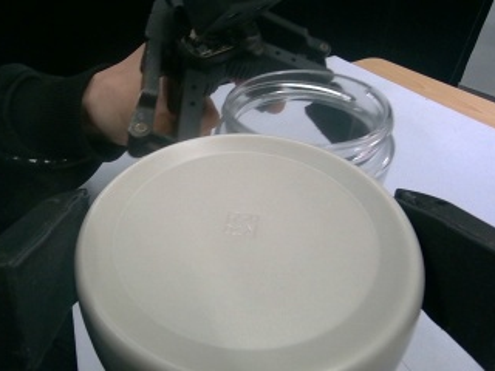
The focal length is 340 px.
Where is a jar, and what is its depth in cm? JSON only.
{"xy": [330, 119], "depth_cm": 22.1}
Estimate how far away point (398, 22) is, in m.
1.140
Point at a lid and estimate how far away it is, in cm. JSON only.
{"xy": [251, 263], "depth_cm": 7.2}
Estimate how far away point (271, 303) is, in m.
0.065
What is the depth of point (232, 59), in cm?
17.9
